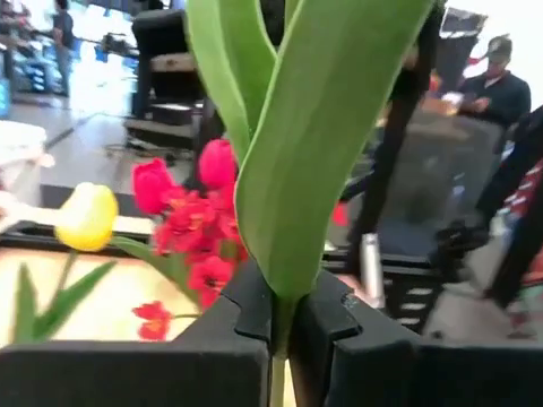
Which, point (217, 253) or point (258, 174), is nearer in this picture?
point (258, 174)

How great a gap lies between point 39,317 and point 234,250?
0.147m

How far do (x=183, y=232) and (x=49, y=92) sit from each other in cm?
434.8

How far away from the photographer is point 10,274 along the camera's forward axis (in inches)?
23.60

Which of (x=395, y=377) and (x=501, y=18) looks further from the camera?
(x=501, y=18)

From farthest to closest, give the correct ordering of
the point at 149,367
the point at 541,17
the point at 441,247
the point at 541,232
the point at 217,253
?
the point at 541,17 > the point at 541,232 > the point at 441,247 > the point at 217,253 > the point at 149,367

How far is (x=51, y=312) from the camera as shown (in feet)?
0.806

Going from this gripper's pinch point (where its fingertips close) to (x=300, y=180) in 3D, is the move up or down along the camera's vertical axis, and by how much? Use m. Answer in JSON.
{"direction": "up", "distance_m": 0.025}

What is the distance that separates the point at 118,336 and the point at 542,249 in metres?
2.659

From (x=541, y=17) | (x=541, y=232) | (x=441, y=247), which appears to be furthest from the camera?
(x=541, y=17)

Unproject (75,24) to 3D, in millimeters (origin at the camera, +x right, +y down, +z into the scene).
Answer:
(-2001, -1828, 3567)

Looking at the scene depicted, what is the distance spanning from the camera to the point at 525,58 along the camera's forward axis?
3341 millimetres

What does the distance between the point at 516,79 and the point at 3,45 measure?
4847mm

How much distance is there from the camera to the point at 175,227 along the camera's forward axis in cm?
29.6

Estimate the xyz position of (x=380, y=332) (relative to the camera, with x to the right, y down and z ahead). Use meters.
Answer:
(0.018, 0.021, 0.061)

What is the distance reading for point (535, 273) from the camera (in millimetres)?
2407

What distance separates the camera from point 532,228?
8.178 feet

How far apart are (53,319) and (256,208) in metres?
0.241

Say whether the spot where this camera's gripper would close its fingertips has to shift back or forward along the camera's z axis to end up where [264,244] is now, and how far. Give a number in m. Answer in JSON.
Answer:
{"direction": "back", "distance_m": 0.032}

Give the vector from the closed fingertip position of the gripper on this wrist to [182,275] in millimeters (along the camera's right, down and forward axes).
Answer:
(-77, 41, 195)

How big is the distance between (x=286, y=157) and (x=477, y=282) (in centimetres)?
337.0

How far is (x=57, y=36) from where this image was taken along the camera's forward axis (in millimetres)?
3580

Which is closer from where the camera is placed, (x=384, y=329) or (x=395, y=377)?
(x=395, y=377)

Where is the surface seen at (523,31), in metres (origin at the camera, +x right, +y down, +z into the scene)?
(2.128, -1.467, 3.288)

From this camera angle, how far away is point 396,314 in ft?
3.029

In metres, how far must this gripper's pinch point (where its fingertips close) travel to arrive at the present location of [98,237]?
0.176

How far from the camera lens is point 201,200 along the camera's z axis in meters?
0.314
